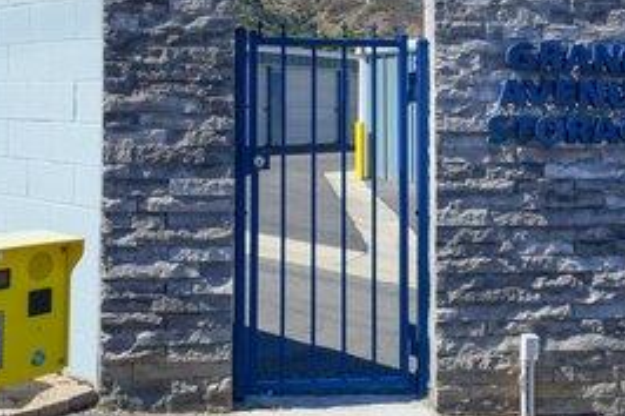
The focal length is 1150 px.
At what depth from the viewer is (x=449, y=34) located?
6.42 m

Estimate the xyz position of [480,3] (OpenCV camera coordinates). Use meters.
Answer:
(0.93, -1.14, 6.44)

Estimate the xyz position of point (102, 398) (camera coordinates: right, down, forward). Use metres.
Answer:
(-1.19, 1.08, 6.47)

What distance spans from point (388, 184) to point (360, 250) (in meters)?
10.4

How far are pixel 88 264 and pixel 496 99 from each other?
98.8 inches

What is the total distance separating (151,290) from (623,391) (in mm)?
2748

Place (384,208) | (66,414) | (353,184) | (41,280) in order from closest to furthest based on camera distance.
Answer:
(41,280) → (66,414) → (384,208) → (353,184)

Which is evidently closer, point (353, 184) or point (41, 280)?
point (41, 280)

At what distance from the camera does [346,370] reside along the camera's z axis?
7467mm

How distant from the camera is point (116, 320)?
642 cm

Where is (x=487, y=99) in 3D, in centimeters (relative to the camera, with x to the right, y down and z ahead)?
(97, -60, 643)

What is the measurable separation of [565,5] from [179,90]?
2.22 meters

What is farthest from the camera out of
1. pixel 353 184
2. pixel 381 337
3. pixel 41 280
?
pixel 353 184

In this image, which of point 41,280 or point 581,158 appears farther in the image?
point 581,158

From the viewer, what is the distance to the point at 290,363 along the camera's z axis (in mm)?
7705

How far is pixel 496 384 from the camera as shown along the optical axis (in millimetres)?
6521

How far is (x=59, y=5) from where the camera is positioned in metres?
6.87

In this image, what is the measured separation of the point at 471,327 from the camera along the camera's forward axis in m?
6.47

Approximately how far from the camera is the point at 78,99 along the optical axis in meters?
6.70

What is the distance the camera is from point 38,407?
6.25m

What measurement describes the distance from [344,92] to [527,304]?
1.60 m

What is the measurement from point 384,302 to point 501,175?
12.7ft

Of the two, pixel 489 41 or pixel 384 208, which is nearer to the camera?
pixel 489 41
